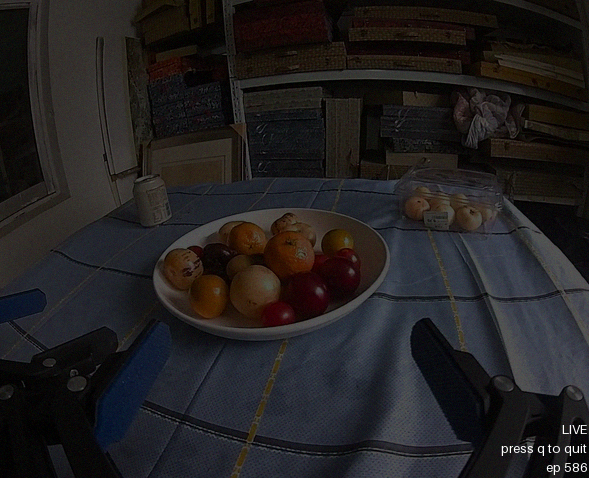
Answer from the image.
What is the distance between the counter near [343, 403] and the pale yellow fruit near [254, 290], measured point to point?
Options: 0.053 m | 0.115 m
0.115 m
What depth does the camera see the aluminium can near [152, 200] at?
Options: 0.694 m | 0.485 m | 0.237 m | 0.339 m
0.485 m
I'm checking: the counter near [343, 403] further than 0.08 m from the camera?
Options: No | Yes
Yes
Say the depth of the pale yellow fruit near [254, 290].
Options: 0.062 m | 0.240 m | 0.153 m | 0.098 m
0.240 m
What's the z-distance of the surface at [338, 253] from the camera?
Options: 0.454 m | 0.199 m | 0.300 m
0.300 m
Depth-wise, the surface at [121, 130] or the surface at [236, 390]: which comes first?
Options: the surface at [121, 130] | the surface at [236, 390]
the surface at [236, 390]
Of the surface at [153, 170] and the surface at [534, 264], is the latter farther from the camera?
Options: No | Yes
No
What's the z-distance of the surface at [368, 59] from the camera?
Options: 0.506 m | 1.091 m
1.091 m
